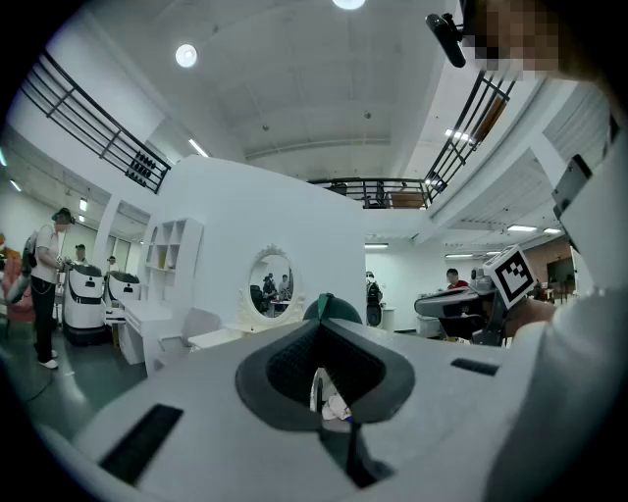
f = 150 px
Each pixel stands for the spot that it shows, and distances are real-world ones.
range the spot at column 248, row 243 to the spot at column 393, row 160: 5.6 metres
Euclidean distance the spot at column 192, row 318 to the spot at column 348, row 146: 5.9 metres
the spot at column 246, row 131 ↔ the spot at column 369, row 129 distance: 4.0 metres
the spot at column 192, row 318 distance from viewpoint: 1.3 metres
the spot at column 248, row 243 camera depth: 1.4 metres
